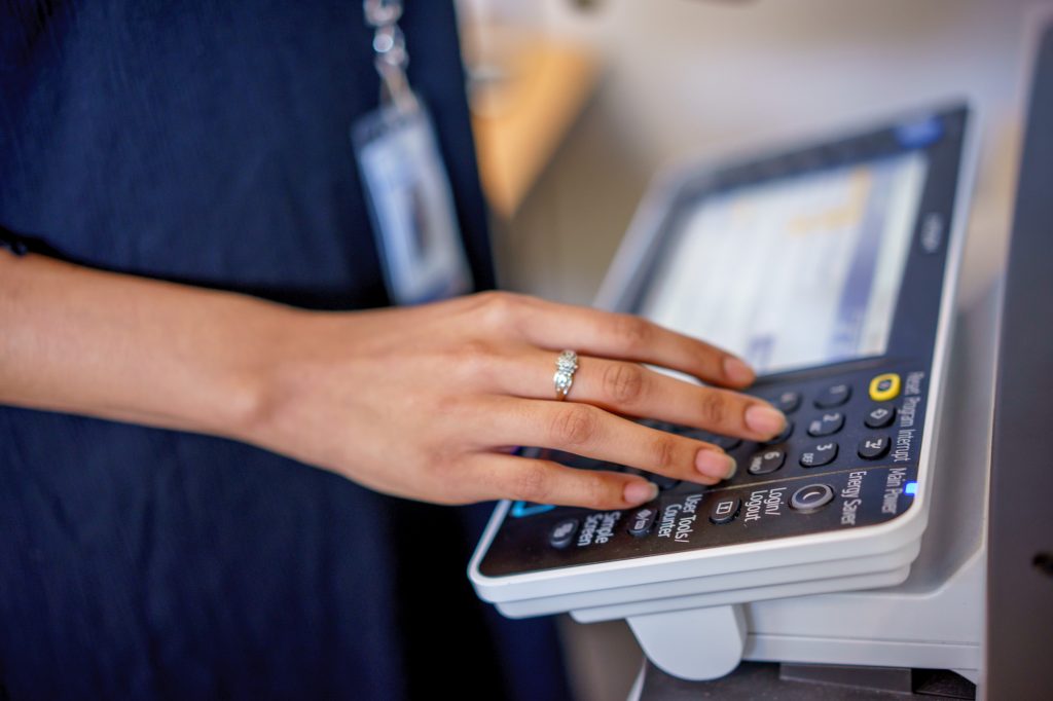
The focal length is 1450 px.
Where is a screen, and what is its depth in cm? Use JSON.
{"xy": [792, 263], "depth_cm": 60.6}
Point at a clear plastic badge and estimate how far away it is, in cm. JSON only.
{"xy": [409, 206], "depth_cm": 63.8}
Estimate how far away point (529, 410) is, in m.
0.476
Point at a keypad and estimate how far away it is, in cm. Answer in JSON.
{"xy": [766, 463], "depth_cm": 47.3}
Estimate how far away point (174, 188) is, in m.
0.536
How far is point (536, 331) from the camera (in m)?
0.500
